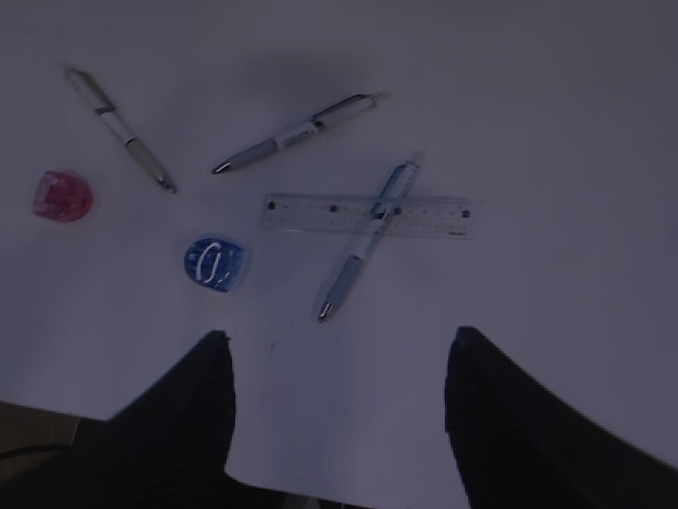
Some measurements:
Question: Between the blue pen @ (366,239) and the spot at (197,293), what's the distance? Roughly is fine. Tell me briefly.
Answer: Looks like 14 centimeters.

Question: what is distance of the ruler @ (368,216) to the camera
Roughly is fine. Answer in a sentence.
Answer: I'd say 40 centimeters.

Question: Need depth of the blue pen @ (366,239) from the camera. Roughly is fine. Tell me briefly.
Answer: Close to 39 centimeters.

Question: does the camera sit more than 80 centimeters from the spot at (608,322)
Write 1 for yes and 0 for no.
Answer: 0

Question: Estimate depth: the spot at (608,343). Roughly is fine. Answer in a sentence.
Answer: It's about 38 centimeters away.

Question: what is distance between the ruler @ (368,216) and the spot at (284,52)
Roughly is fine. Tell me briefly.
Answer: Around 15 centimeters.

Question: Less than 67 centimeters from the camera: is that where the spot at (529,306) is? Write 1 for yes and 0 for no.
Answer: 1

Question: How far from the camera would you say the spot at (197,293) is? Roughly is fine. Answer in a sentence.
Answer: The spot at (197,293) sits about 40 centimeters away.

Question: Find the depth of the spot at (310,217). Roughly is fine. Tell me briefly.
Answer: Approximately 40 centimeters.

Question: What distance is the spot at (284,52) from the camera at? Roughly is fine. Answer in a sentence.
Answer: It's roughly 43 centimeters from the lens.

